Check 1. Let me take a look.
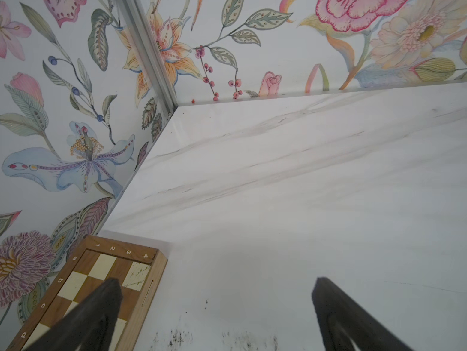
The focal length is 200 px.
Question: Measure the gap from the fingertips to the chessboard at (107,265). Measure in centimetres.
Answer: approx. 21.1cm

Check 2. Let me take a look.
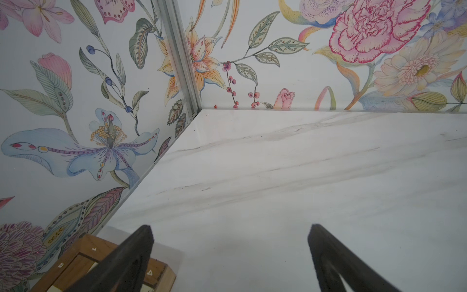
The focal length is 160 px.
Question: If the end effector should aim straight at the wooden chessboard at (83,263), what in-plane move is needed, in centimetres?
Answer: left 15.7cm, down 9.6cm

